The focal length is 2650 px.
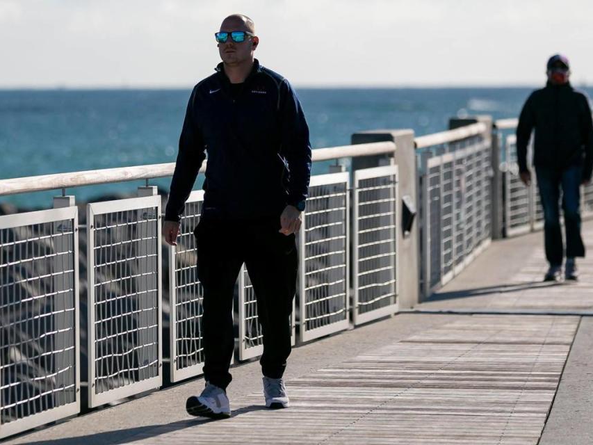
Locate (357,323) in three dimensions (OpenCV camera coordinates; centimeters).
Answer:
(42, 69, 1818)

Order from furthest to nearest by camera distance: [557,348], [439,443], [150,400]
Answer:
[557,348] > [150,400] > [439,443]

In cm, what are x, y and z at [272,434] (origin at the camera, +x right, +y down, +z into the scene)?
(-11, 94, 1177)

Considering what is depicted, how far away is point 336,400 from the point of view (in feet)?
43.3

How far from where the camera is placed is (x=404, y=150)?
19.5 meters

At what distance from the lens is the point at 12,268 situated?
481 inches

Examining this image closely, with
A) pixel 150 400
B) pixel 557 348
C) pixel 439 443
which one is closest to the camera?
pixel 439 443

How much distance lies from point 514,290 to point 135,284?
344 inches

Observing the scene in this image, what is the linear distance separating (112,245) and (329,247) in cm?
439

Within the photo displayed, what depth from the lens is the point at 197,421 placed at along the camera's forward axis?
1245cm

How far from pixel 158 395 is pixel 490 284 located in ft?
30.8

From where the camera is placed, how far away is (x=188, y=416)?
12731mm

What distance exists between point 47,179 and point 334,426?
1.74 meters

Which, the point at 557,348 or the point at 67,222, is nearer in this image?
the point at 67,222

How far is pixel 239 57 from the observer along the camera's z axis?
11876 millimetres

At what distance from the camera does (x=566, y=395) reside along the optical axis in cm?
1334

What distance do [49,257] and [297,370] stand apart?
2.92 meters

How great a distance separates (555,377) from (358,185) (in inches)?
156

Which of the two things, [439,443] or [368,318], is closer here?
[439,443]

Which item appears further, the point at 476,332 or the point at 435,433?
the point at 476,332

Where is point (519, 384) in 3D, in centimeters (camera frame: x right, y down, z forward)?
(117, 85, 1392)

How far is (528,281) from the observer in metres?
23.0

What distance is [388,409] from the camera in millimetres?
12754
